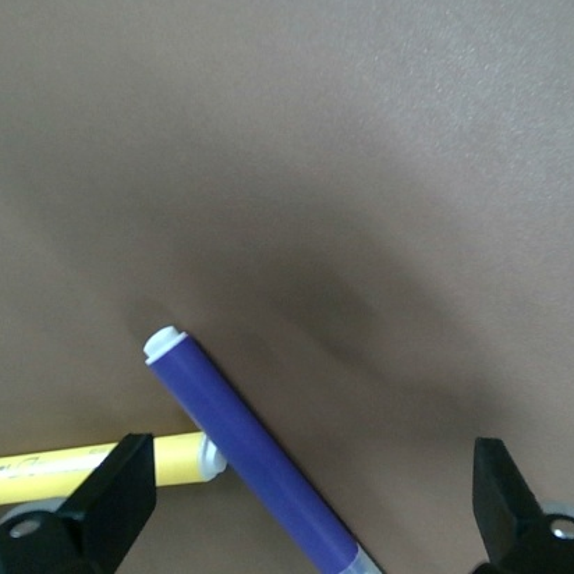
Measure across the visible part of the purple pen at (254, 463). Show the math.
Actual size: about 1.5 cm
Opposite edges: (240, 475), (278, 444)
Apparent size = sqrt((278 - 240)^2 + (475 - 444)^2) = 49 px
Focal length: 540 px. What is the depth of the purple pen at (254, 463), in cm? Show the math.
Depth = focal length * actual size / apparent size = 540 * 1.5 / 49 = 16.5 cm
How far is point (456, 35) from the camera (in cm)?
15.6
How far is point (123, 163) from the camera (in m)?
0.170
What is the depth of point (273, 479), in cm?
17.5
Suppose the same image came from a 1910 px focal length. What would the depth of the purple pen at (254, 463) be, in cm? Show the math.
Depth = focal length * actual size / apparent size = 1910 * 1.5 / 49 = 58.5 cm
